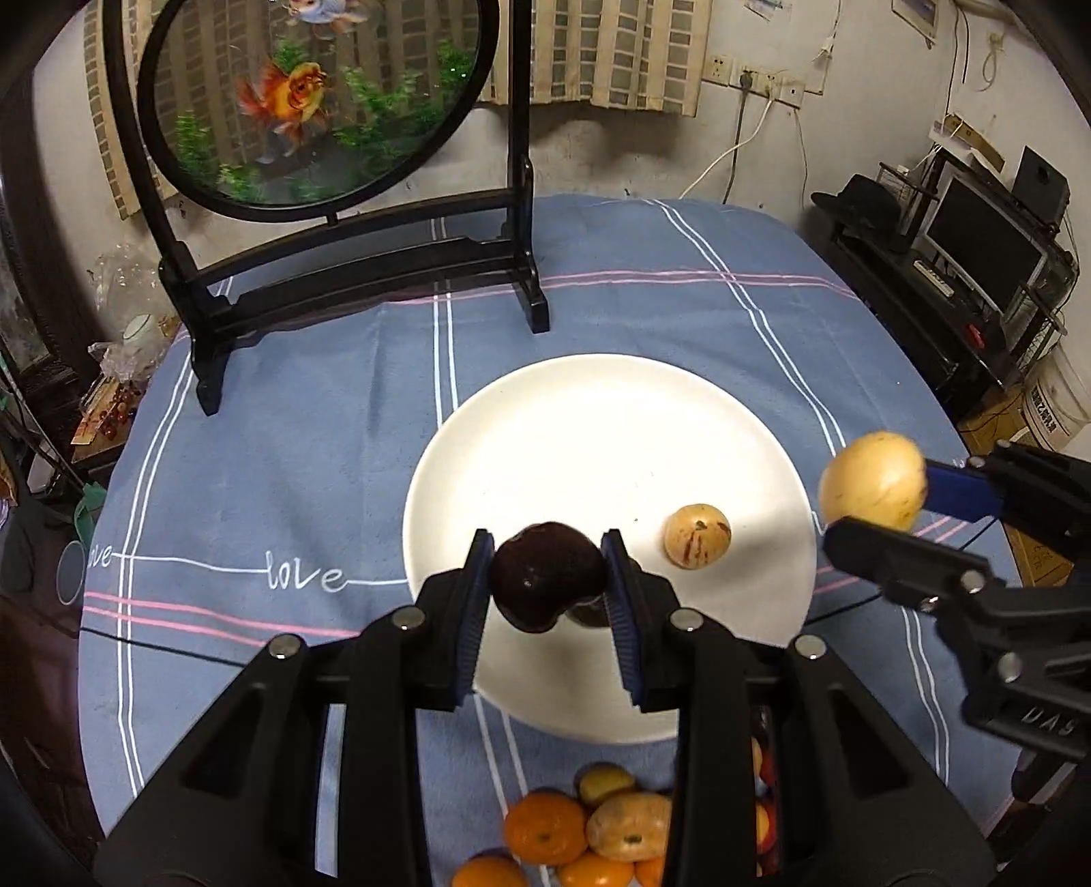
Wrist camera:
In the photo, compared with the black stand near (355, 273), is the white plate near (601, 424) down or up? down
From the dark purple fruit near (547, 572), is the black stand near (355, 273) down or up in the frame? up
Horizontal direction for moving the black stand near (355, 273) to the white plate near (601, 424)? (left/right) right
